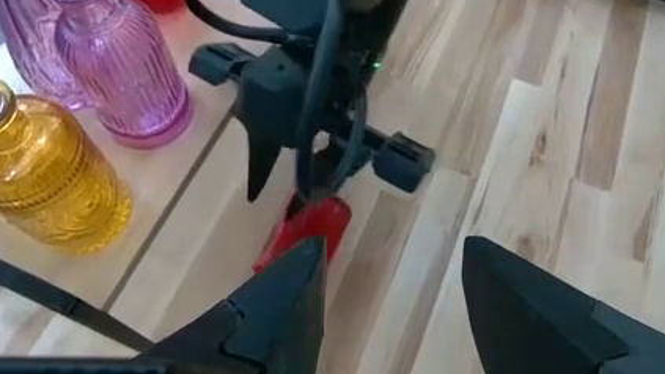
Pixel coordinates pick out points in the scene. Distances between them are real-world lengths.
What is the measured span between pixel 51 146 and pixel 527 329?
0.857ft

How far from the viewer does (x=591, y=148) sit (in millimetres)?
539

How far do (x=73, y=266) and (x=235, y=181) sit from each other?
8.25 inches

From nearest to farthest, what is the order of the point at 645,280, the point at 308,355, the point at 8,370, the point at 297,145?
the point at 8,370, the point at 308,355, the point at 297,145, the point at 645,280

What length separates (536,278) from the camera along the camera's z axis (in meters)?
0.08

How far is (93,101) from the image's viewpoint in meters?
0.32

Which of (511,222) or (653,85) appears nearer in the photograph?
(511,222)

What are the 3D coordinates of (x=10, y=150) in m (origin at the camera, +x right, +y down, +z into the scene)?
(-0.157, -0.018, 0.253)

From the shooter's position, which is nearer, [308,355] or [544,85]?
[308,355]

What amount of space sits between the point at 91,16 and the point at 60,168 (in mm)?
90

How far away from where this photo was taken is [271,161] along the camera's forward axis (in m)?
0.38

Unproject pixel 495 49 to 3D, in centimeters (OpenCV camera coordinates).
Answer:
(19.6, -16.5, 59.7)

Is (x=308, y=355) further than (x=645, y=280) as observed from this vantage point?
No

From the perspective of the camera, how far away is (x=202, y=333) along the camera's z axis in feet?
0.21

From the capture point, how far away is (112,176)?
13.00 inches

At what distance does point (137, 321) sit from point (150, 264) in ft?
0.17

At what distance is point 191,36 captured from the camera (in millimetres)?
417

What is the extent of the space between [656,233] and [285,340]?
54.4 cm

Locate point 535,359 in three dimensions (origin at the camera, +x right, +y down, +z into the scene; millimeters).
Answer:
(30, 25, 74)

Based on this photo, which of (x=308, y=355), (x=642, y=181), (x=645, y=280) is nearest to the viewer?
(x=308, y=355)

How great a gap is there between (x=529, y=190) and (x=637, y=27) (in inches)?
11.38

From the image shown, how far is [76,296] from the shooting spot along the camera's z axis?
0.33 meters

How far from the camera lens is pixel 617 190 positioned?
0.52 meters
